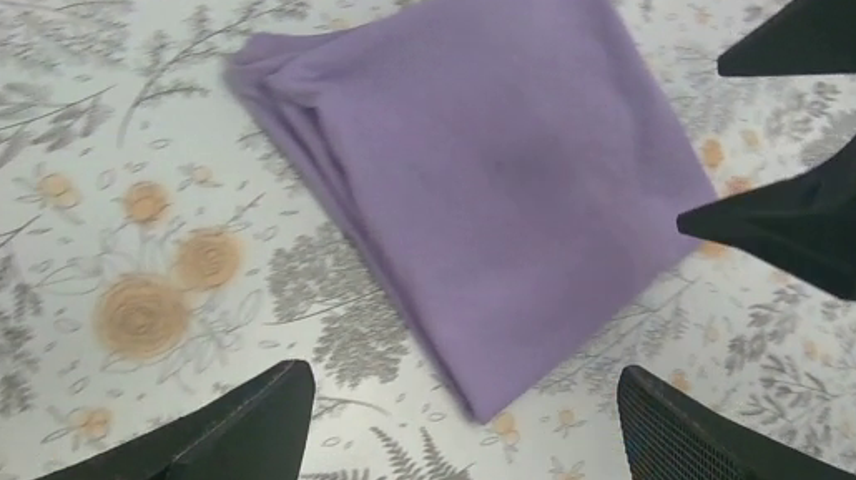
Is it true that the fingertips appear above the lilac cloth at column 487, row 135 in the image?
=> No.
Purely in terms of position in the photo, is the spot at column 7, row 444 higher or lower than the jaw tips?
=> The spot at column 7, row 444 is lower in the photo.
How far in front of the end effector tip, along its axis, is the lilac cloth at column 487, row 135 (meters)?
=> Something like 0.246m.
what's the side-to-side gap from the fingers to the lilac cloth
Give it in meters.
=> Looks like 0.013m to the right.
